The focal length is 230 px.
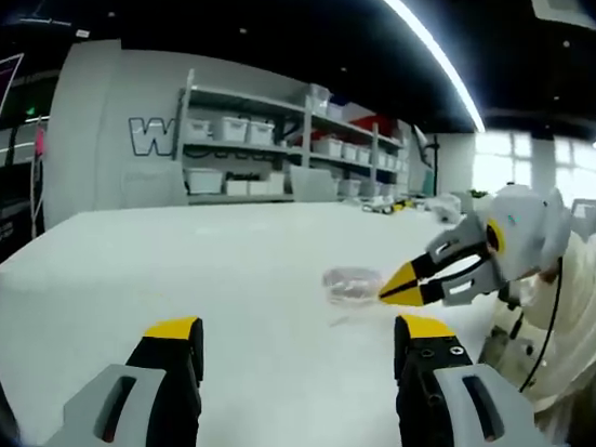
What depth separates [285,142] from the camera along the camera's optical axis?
296.3 centimetres

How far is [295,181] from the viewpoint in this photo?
61.92 inches

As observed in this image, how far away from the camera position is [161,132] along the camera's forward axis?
7.320 feet

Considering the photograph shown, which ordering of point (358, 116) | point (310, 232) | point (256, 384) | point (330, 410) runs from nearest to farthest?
point (330, 410) < point (256, 384) < point (310, 232) < point (358, 116)

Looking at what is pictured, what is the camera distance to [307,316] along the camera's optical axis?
0.796ft

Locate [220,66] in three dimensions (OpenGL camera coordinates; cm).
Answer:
(-107.1, 214.2, -247.3)

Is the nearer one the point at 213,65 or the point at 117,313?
the point at 117,313

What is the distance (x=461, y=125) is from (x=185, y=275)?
624.8 cm

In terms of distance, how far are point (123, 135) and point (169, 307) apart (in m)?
2.73

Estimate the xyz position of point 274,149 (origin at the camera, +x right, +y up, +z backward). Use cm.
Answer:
(-27.3, 84.0, -252.4)

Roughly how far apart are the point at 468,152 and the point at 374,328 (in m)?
6.07

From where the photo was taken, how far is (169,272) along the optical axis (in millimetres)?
315

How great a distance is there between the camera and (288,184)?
303.1 cm

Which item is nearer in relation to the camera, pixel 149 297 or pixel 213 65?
pixel 149 297

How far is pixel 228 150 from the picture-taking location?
278.6 cm

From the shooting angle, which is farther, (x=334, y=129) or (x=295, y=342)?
(x=334, y=129)

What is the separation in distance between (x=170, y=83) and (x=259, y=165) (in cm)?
171.6

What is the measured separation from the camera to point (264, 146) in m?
2.42

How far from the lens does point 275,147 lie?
8.290 feet

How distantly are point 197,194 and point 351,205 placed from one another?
5.403 feet

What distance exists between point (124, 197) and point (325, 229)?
3.811 feet

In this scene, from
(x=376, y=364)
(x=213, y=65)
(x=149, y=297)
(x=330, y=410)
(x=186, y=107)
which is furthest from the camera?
(x=213, y=65)

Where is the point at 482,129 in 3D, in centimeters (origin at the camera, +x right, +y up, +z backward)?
(442.5, 220.7, -378.0)
